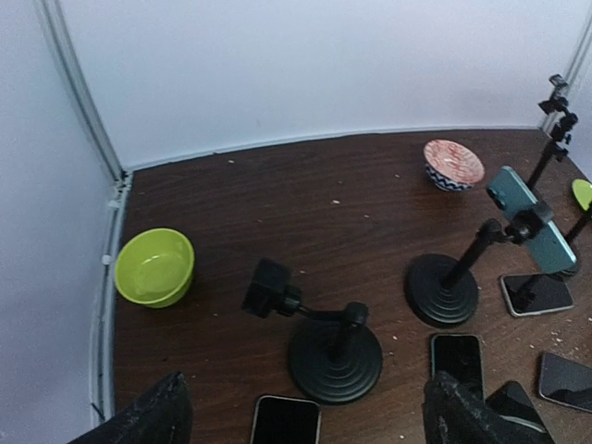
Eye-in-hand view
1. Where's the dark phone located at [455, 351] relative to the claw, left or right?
Right
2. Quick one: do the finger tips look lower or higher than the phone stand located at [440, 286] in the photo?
Lower
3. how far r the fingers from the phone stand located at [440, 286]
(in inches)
13.9 inches
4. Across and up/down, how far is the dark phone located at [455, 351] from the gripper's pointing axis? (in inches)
Right 7.5 inches, down 7.7 inches
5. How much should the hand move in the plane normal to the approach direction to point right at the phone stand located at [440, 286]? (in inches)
Right 7.2 inches, down 5.6 inches
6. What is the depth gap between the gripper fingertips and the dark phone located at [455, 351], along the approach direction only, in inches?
7.5 inches
